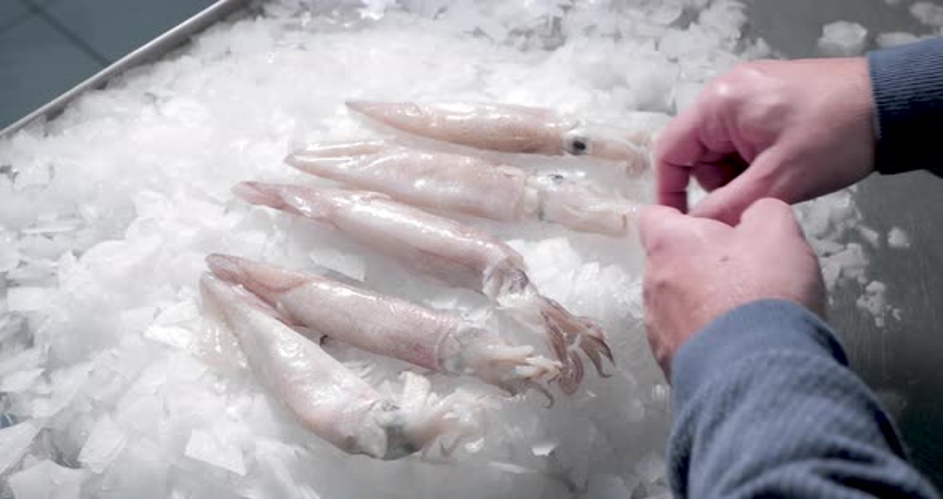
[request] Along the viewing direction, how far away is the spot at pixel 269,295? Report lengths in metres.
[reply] 0.772 metres
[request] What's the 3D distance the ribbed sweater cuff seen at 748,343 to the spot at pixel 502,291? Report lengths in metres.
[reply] 0.206 metres
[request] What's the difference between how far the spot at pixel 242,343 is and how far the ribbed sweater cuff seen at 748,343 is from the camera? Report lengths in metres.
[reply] 0.182 metres
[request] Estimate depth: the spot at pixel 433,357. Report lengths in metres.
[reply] 0.718 metres
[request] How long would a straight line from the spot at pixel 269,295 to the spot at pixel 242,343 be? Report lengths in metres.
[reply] 0.039 metres
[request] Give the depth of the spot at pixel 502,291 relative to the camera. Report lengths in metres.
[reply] 0.741 metres
